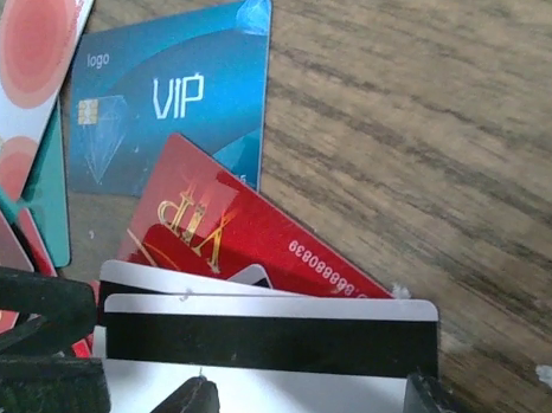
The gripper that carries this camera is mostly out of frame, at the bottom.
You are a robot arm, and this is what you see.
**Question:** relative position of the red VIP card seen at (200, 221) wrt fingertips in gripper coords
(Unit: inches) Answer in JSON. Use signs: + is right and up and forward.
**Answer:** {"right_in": -1.2, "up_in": 0.8, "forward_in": 1.9}

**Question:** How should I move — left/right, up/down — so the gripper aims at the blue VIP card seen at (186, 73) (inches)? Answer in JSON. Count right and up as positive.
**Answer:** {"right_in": -1.4, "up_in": 2.3}

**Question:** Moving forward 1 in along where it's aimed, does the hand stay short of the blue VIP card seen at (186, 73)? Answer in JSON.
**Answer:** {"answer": true}

